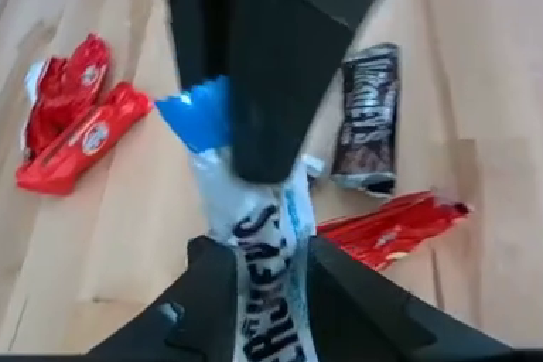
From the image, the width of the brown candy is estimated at 2.5 cm.
